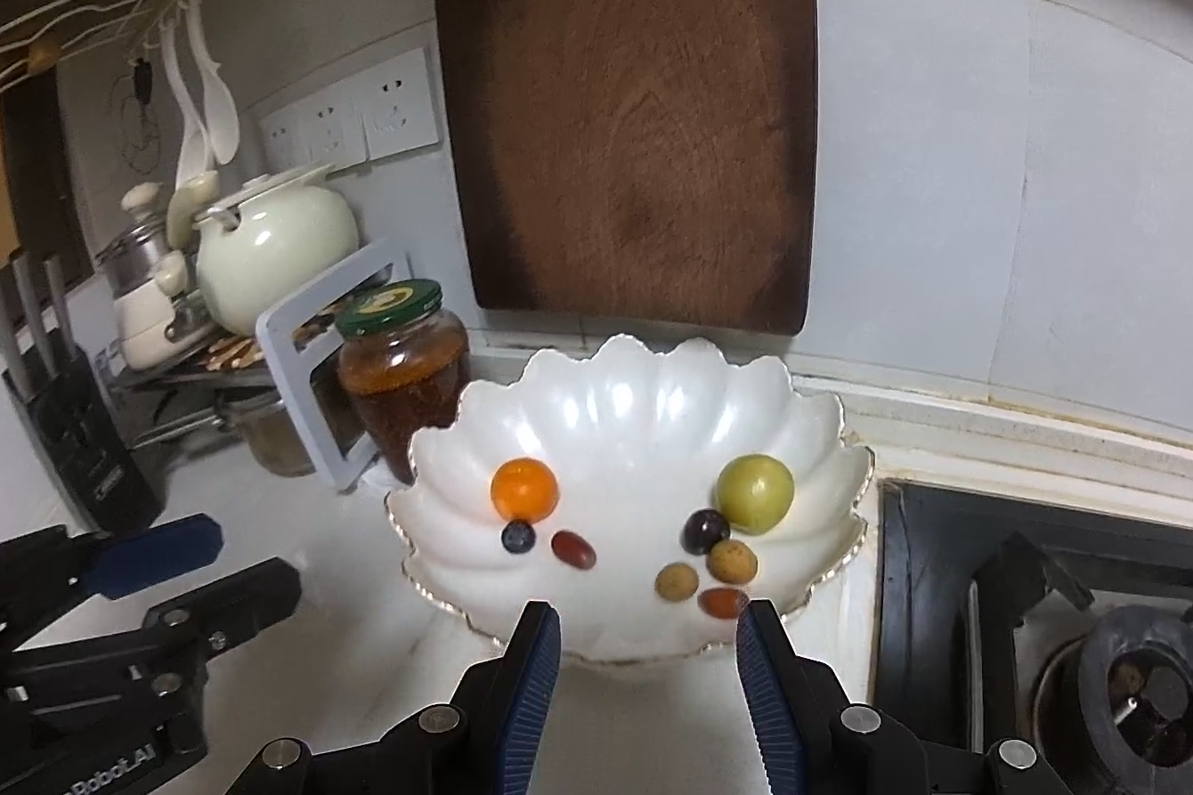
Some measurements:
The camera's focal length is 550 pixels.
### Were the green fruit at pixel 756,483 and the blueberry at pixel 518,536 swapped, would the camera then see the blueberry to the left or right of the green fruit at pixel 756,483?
Right

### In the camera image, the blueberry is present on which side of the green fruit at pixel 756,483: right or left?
Left

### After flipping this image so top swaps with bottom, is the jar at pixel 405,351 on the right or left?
Left

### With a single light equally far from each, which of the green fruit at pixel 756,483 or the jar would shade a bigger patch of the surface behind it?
The jar

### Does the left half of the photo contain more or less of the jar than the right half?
More

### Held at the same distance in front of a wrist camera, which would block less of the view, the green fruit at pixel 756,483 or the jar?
The green fruit

